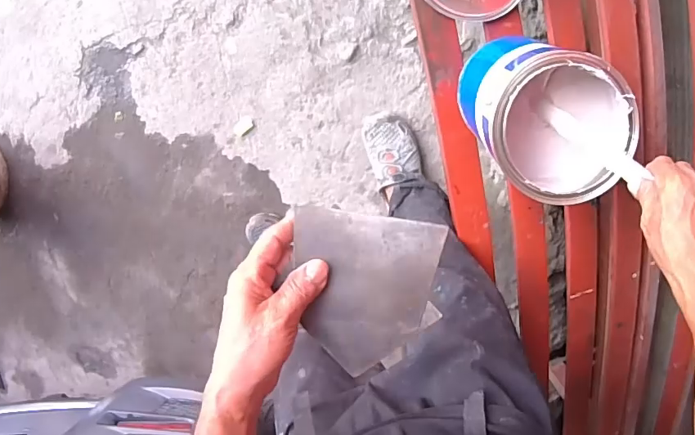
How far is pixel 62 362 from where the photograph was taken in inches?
59.32

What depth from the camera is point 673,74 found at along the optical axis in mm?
774

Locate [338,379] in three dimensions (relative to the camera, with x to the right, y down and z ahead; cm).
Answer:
(-1.4, 23.9, 72.0)

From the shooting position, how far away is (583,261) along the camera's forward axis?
0.773 meters

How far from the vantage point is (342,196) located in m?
1.268

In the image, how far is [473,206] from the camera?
2.415 ft

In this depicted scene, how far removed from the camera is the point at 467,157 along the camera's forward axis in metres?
0.706

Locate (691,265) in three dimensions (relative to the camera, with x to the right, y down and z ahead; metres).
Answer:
(0.280, 0.029, 0.342)

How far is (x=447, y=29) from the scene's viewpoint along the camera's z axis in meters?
0.634

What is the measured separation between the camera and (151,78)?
1129 millimetres

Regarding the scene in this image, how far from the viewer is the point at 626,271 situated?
0.777 meters

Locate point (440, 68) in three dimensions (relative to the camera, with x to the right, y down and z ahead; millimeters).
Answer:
(122, -205, 657)

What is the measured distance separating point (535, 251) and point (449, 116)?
259 mm
